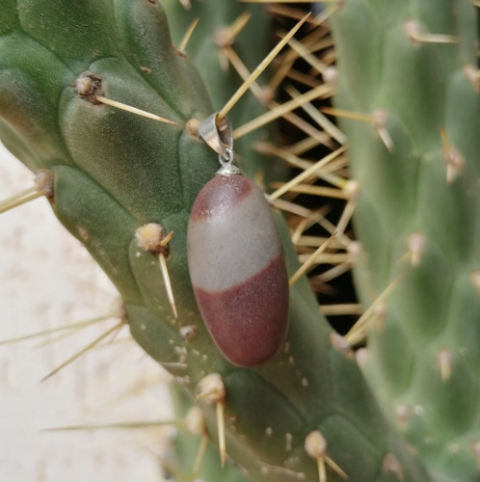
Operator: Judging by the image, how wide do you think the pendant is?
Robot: 1.4 cm.
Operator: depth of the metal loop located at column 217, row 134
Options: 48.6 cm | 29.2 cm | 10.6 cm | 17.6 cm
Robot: 17.6 cm
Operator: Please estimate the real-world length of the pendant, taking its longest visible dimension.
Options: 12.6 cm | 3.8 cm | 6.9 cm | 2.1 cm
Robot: 3.8 cm
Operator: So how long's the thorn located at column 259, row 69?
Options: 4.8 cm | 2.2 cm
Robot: 2.2 cm
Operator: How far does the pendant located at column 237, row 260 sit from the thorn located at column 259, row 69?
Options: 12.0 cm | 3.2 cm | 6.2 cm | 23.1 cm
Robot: 3.2 cm
